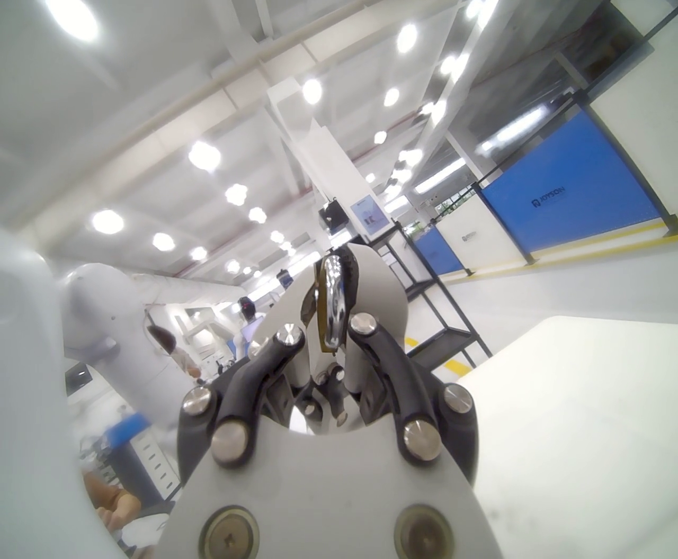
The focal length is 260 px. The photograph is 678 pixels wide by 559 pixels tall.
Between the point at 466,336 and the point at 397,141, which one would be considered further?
the point at 397,141

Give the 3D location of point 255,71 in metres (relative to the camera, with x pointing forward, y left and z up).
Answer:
(3.620, 1.187, 2.895)

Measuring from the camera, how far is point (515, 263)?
3.010m

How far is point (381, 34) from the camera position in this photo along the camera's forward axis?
12.066ft

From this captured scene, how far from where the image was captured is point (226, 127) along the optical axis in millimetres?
3947

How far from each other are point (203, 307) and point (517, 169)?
7272 millimetres

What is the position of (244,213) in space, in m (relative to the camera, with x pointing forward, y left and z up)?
(5.960, 2.145, 1.306)

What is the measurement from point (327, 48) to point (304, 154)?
4.951ft

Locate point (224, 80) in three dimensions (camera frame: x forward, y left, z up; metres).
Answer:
(3.558, 1.614, 2.731)

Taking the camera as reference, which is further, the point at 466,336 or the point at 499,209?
the point at 499,209

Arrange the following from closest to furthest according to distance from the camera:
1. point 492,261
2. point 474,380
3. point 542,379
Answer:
point 542,379 → point 474,380 → point 492,261

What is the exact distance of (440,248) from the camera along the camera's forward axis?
425.0 centimetres

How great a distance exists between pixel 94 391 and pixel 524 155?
6.165 metres

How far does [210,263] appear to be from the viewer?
6.658 metres

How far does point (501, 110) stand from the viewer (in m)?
6.115

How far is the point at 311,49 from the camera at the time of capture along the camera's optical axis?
11.795ft

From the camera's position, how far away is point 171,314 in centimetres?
612.3

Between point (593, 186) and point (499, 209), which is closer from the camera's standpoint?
point (593, 186)

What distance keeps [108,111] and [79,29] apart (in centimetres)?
106.3

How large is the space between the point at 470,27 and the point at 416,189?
3.581 m

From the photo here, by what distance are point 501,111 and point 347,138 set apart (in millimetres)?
4056

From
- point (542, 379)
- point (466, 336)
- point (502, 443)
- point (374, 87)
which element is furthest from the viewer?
point (374, 87)

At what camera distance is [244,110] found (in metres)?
3.661
